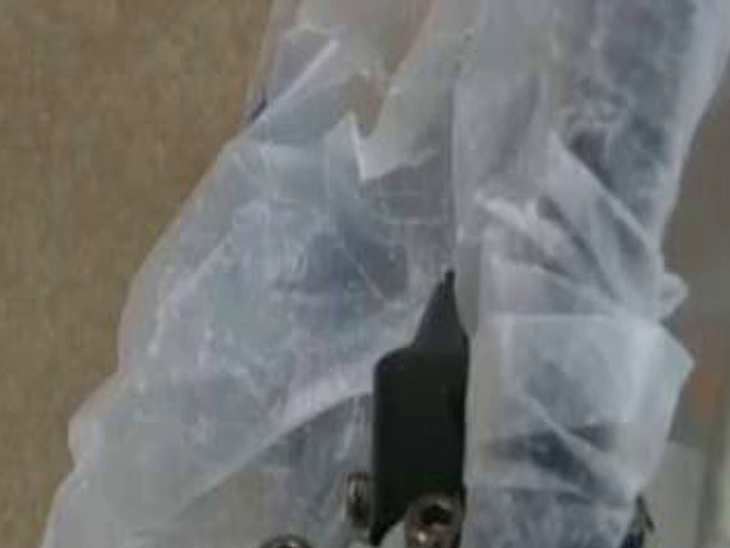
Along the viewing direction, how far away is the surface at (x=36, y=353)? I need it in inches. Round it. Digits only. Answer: 17
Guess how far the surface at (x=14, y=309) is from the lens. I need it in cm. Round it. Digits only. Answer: 44
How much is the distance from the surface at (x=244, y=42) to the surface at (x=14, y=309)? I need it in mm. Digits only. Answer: 197
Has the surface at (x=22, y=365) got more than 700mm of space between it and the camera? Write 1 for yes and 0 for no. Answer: 0
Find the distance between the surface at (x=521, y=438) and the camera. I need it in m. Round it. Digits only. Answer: 0.10
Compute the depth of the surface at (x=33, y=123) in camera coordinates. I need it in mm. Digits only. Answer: 469
